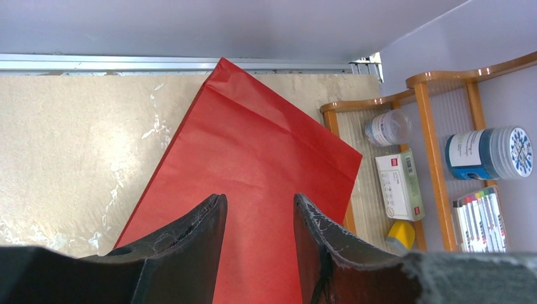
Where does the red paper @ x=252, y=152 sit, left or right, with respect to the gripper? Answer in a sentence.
To line up with the red paper @ x=252, y=152, the gripper must shift left.
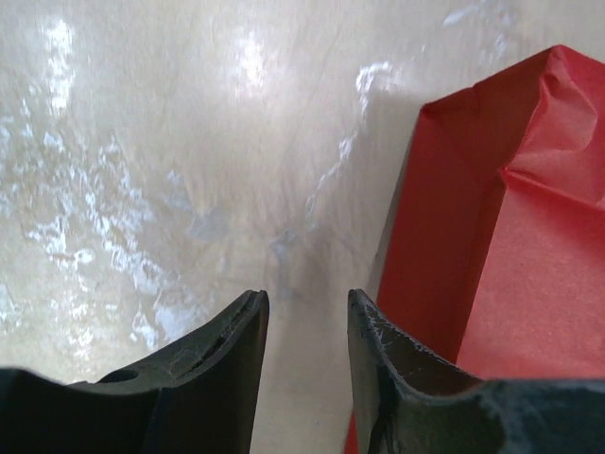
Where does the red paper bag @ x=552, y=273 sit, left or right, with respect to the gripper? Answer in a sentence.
To line up with the red paper bag @ x=552, y=273, the gripper must shift right.
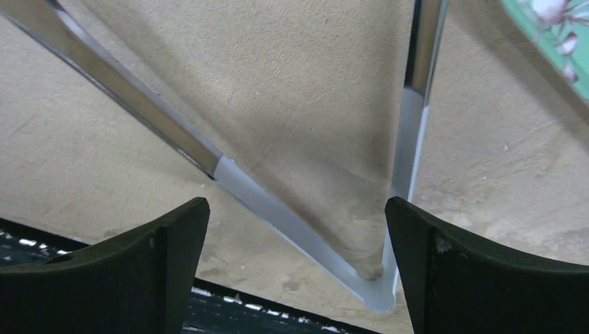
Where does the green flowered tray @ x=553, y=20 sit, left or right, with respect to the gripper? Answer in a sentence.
To line up with the green flowered tray @ x=553, y=20, the gripper must shift right.
